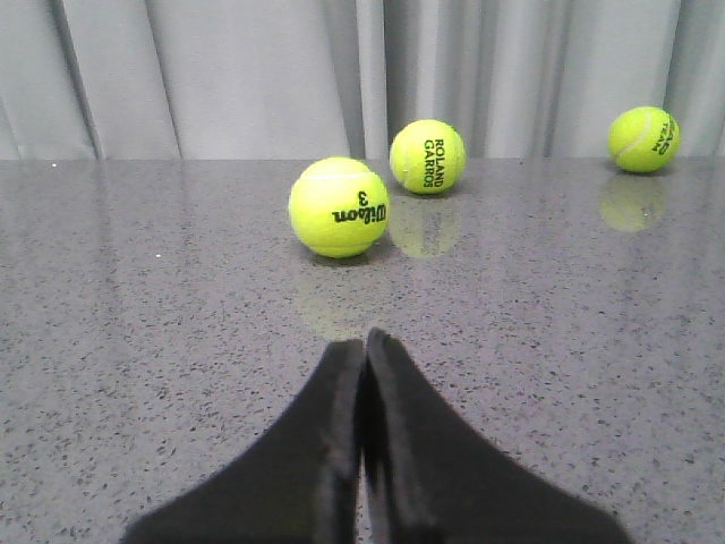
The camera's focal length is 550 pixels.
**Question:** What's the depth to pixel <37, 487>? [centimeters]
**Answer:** 20.3

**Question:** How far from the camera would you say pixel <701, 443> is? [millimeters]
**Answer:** 217

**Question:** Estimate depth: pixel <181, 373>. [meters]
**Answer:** 0.265

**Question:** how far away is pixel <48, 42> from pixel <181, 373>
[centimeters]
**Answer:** 48.9

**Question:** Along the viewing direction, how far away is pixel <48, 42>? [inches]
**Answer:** 23.1

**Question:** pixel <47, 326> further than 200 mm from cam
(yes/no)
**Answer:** Yes.

